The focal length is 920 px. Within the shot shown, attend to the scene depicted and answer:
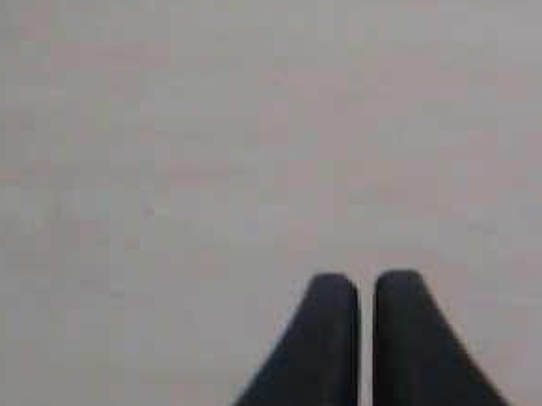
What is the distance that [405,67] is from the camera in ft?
1.52

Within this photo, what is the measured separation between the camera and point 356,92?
0.45 m

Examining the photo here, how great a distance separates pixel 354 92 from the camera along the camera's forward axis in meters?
0.45

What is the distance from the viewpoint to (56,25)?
50.4 centimetres

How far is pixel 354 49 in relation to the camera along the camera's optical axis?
47.8 cm

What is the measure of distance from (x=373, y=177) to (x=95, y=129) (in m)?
0.13

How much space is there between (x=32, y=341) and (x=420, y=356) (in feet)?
0.90

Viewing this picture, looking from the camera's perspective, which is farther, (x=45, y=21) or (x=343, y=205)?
(x=45, y=21)

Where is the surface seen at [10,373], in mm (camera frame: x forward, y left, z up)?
(337, 88, -57)

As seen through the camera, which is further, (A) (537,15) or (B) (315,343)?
(A) (537,15)

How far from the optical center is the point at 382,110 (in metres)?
0.44

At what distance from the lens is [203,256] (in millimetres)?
373

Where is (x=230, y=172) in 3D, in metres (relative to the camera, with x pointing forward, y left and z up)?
(0.410, 0.018, 0.014)

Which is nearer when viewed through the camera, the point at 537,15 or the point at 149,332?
the point at 149,332

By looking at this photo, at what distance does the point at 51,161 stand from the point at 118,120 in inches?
1.48

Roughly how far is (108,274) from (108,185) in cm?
5.2

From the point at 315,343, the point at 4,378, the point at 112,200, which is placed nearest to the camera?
the point at 315,343

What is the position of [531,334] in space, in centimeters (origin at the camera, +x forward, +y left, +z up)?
(33.4, -9.5, -4.8)

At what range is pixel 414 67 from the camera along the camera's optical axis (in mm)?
462

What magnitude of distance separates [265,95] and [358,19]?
0.09m

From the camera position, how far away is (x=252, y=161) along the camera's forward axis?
0.41 m

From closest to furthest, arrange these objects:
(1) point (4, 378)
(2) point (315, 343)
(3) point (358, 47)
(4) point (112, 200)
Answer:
1. (2) point (315, 343)
2. (1) point (4, 378)
3. (4) point (112, 200)
4. (3) point (358, 47)

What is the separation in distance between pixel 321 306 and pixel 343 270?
0.26 m
